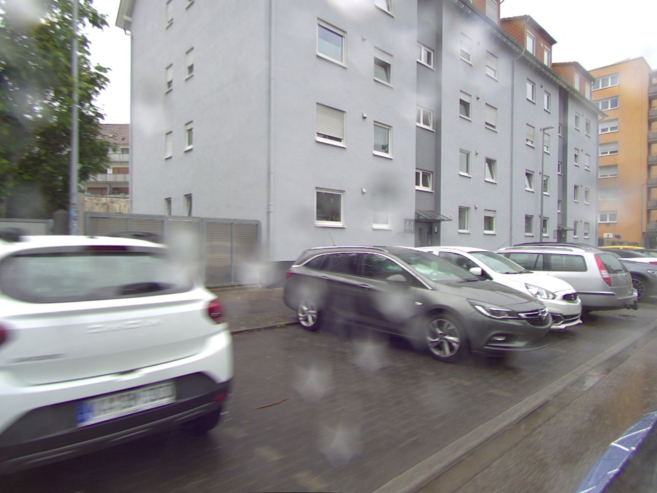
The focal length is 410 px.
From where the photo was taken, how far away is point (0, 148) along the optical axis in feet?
25.6

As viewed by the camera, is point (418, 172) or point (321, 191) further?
point (418, 172)

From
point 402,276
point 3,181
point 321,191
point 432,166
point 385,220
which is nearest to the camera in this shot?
point 402,276

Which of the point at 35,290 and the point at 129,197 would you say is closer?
the point at 35,290

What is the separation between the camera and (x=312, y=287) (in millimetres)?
7284

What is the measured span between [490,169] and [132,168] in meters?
19.8

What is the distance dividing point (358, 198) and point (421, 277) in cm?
945

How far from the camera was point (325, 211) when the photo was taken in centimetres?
1421

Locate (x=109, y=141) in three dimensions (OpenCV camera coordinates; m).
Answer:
(-5.28, -2.44, 9.40)

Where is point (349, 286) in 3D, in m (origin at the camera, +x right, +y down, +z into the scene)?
(0.33, 0.63, 6.67)

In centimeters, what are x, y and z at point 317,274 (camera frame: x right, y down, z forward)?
(-20, 47, 728)

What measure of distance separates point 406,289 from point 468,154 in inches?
682

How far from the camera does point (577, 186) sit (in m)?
32.9

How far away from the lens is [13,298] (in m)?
2.07

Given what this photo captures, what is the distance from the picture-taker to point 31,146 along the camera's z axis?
9.04 m

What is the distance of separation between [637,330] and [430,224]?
12.1 meters

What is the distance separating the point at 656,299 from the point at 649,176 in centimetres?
5240

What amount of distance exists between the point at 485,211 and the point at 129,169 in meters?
18.6

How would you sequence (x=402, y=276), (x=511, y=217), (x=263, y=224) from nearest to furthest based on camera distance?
(x=402, y=276) → (x=263, y=224) → (x=511, y=217)

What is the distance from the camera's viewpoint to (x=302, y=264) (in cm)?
772

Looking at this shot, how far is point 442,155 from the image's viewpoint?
62.8ft

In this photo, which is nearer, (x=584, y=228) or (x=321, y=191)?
(x=321, y=191)

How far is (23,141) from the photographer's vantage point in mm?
7982
